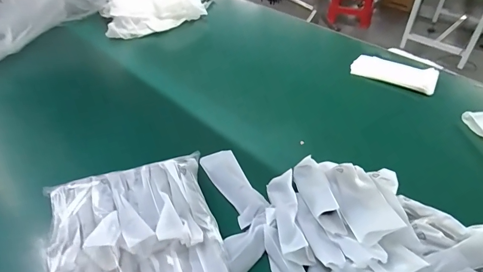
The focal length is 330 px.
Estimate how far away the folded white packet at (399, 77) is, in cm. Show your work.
Endpoints: (353, 60), (436, 84)
Actual size ≈ 20.2 cm
Apparent size = √((436 − 353)² + (84 − 60)²) = 86 px
Distance from the camera = focal length × actual size / apparent size = 330 × 20.2 / 86 = 77.5 cm
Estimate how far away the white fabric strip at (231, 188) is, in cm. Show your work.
Endpoints: (207, 155), (250, 223)
Actual size ≈ 12.7 cm
Apparent size = √((250 − 207)² + (223 − 155)²) = 80 px
Distance from the camera = focal length × actual size / apparent size = 330 × 12.7 / 80 = 52.4 cm
